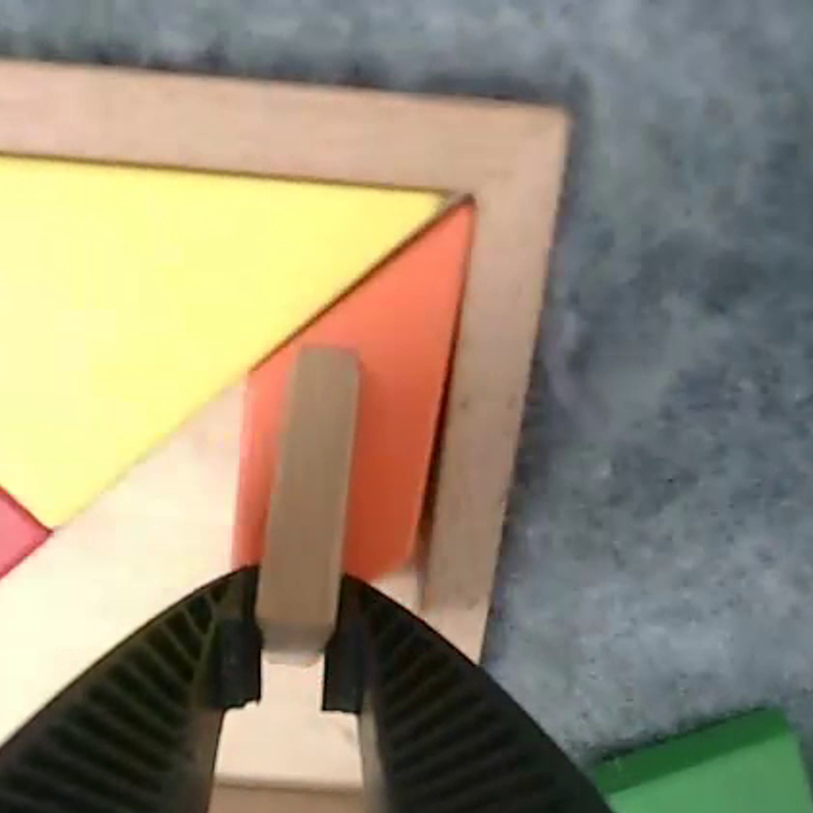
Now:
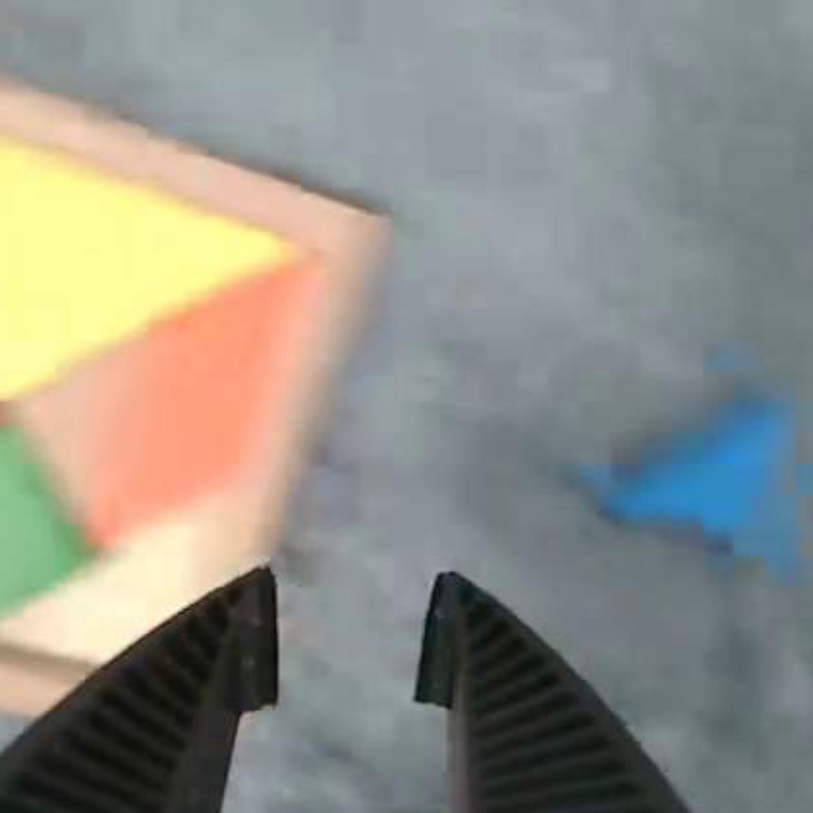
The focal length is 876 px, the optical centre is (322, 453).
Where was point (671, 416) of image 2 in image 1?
out of view
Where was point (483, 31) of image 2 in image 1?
out of view
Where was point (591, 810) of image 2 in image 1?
on the gripper
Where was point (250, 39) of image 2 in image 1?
out of view
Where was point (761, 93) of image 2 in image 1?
out of view
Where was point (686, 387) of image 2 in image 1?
out of view
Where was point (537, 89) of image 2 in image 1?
out of view
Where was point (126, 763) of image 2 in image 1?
on the gripper
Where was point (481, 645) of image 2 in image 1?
on the gripper
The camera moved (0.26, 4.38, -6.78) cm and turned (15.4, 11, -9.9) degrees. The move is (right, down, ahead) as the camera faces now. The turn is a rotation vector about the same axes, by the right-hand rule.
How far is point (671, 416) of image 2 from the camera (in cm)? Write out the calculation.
In image 1: out of view, so can't triangulate
Estimated depth ~ 20.2 cm
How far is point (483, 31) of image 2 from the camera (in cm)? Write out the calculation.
In image 1: out of view, so can't triangulate
Estimated depth ~ 18.4 cm
